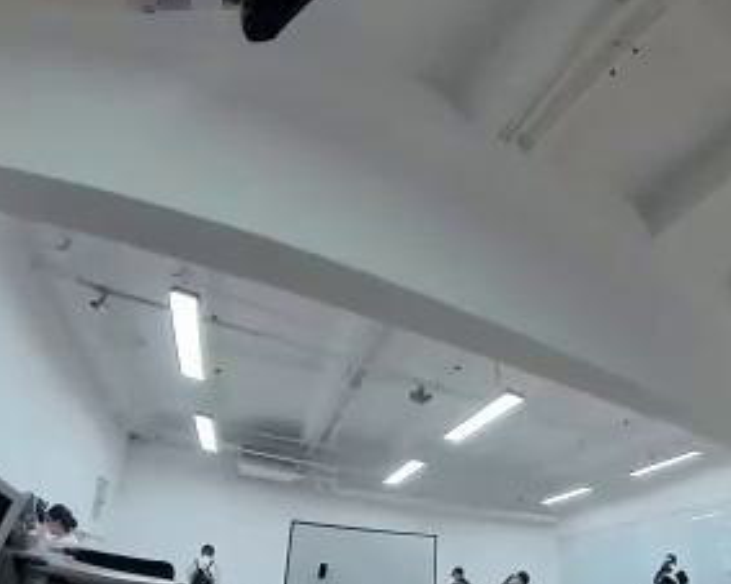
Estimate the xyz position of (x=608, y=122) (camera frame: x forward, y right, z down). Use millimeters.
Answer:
(2075, 1318, -1115)

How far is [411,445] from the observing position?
580.9 cm

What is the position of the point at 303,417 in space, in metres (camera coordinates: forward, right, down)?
(5.394, -0.905, 1.643)

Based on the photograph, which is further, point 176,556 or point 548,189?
point 176,556

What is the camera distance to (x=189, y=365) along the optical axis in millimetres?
3516

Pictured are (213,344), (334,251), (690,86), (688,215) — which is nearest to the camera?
(334,251)

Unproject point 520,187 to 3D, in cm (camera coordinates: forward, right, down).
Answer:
(196.7, 74.9, -57.2)

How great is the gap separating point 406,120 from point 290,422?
4663 mm

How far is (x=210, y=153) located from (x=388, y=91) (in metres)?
0.981

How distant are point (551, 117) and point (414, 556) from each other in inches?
127.43

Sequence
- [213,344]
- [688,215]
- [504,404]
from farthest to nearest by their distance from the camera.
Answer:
[213,344] → [504,404] → [688,215]

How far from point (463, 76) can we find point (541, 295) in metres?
1.308

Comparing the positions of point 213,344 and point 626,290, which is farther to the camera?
point 213,344

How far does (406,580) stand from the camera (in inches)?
100.57

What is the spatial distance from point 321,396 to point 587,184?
12.474 feet

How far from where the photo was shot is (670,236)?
2451 millimetres

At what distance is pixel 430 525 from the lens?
5472mm

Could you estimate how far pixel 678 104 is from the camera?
1846 millimetres

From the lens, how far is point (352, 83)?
76.52 inches

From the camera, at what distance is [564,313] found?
5.065 feet

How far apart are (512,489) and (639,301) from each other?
520.1 centimetres

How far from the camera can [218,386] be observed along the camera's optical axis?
198.68 inches
